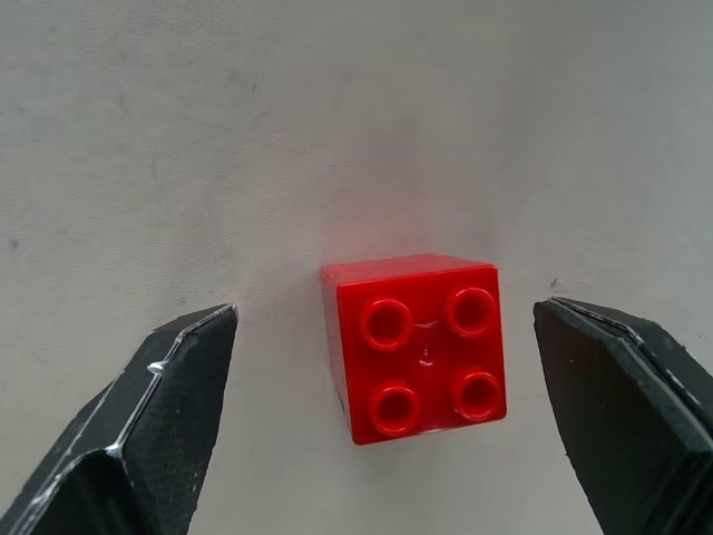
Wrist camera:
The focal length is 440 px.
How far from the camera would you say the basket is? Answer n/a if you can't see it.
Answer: n/a
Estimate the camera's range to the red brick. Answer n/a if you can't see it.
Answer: ~9.0 centimeters
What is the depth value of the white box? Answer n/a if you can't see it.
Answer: n/a
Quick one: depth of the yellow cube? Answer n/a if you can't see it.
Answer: n/a
